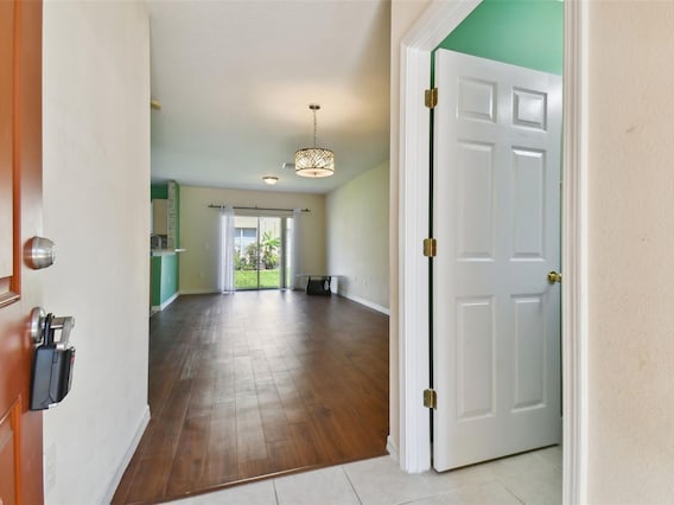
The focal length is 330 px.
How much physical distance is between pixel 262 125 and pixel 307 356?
2.70 m

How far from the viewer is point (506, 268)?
1.63 metres

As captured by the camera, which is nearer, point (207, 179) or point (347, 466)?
point (347, 466)

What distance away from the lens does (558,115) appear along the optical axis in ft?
5.68

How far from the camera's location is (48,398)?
0.61m

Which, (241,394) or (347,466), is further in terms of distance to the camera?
(241,394)

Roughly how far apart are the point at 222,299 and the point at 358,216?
3.34 metres

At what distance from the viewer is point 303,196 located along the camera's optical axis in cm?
874

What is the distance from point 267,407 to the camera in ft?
7.42

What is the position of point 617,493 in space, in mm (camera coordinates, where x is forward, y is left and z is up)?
(701, -612, -526)

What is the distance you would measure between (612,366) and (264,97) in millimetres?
3400

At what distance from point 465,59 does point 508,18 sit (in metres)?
0.58

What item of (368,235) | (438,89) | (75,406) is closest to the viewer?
(75,406)

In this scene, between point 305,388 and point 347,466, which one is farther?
point 305,388

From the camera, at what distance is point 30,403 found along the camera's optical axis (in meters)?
0.59

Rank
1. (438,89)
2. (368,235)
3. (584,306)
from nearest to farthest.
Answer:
(584,306), (438,89), (368,235)

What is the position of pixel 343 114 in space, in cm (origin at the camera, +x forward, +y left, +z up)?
(371, -8, 153)

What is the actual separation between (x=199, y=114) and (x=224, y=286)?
196 inches

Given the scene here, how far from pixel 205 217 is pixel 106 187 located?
7019 mm

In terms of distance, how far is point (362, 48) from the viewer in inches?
97.3

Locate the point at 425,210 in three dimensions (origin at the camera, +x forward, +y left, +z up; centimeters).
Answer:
(159, -43, 20)

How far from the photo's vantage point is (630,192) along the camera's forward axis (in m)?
0.67

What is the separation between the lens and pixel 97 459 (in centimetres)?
131
